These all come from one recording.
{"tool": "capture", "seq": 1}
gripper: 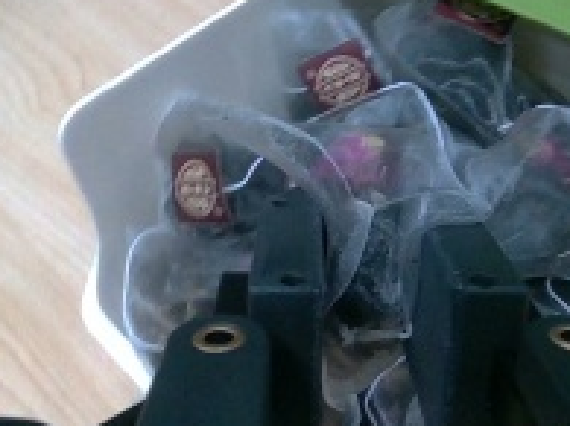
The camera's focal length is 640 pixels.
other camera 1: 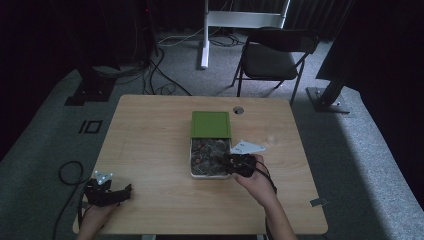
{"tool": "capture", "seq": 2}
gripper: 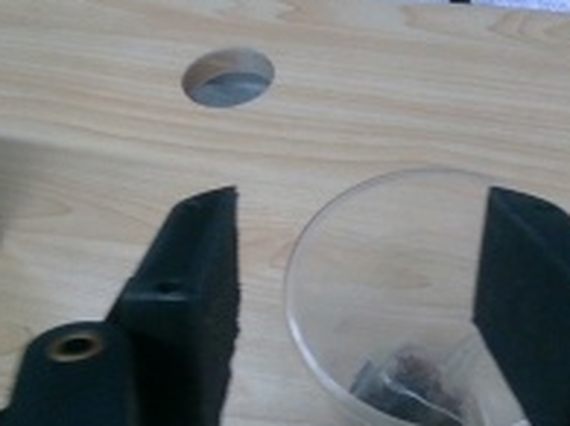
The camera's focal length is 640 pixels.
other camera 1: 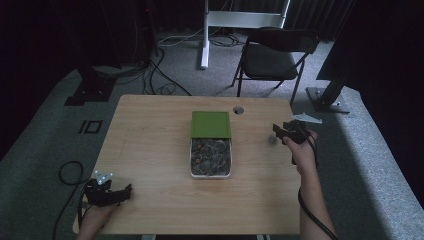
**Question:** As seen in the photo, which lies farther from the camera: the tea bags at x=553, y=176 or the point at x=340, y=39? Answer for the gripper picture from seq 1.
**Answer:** the point at x=340, y=39

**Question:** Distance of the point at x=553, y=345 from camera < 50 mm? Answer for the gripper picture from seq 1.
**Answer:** nope

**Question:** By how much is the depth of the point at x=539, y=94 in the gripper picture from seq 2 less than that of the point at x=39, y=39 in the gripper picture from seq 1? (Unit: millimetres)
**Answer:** 76 mm

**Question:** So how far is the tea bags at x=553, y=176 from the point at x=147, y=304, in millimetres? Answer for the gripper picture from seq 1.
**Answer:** ~103 mm

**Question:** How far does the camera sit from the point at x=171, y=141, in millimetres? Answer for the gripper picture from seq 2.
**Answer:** ~315 mm

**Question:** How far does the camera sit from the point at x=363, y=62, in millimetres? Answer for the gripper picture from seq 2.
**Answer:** ~339 mm

